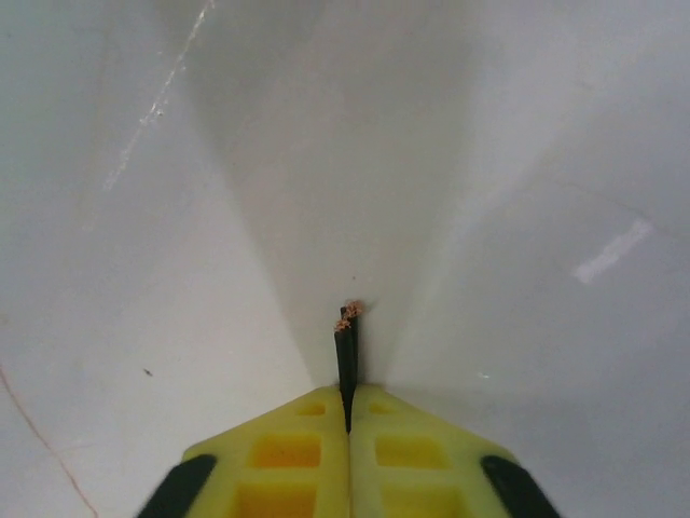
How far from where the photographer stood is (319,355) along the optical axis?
0.09 m

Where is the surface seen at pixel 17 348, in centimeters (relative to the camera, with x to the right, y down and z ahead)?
(-8.1, 2.2, 10.4)

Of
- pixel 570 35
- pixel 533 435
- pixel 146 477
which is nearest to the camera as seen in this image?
pixel 570 35

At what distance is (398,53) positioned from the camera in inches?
2.77

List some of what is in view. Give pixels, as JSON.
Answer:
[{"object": "black cable", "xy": [347, 394]}]

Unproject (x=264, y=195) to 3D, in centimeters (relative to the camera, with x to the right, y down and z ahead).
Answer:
(-1.5, -1.2, 8.2)

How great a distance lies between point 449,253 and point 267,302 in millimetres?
38

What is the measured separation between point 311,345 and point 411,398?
0.02 meters

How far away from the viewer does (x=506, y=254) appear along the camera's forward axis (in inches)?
3.06

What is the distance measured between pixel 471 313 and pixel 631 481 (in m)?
0.05

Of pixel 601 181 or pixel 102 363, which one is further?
pixel 102 363

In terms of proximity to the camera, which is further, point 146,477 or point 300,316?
point 146,477

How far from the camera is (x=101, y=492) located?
11.6 cm

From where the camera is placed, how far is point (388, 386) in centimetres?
9.0

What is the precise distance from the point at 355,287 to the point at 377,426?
2.6cm

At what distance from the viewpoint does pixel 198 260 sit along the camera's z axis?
0.09 metres

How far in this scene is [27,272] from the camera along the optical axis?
0.10 meters

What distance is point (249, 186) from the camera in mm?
82
